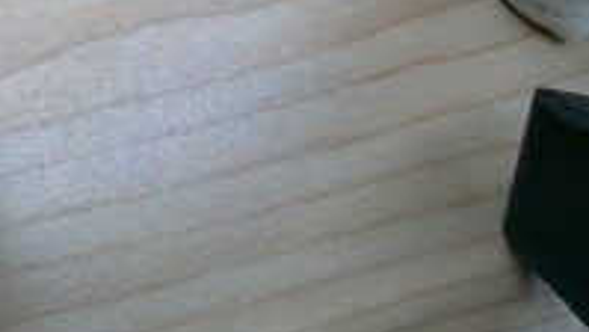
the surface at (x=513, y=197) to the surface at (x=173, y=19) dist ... 6.0 cm
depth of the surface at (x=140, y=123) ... 10.1 cm
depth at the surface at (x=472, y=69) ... 11.6 cm
